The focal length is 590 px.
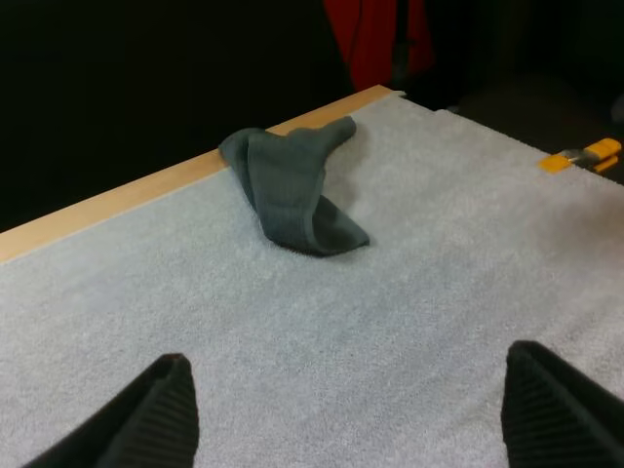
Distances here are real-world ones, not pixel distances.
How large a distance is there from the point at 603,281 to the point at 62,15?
87.4cm

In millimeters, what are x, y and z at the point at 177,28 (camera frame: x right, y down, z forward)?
(-270, -397, 1099)

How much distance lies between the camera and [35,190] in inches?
40.06

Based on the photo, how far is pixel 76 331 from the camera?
1.774 ft

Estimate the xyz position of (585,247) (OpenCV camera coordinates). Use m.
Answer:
(0.267, 0.003, 0.612)

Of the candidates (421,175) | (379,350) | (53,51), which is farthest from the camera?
(53,51)

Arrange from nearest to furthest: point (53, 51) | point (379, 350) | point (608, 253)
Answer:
point (379, 350), point (608, 253), point (53, 51)

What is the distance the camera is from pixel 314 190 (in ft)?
2.192

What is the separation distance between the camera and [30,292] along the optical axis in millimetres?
585

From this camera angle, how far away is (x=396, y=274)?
58.8 cm

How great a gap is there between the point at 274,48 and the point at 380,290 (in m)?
0.866

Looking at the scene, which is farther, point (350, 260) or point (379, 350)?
point (350, 260)

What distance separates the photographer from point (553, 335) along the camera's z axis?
519 mm

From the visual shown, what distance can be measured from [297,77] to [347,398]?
40.41 inches

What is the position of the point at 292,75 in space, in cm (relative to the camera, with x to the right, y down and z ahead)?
(-7.2, -38.4, 135.2)

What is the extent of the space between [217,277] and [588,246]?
1.243 ft

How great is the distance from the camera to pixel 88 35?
989 mm

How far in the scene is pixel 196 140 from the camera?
122.1 cm

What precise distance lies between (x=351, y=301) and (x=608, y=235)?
28.7cm

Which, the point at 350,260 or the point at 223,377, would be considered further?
the point at 350,260

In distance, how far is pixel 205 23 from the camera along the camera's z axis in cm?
113.9

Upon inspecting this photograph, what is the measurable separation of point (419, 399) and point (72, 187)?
821 millimetres

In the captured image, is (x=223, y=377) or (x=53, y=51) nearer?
(x=223, y=377)
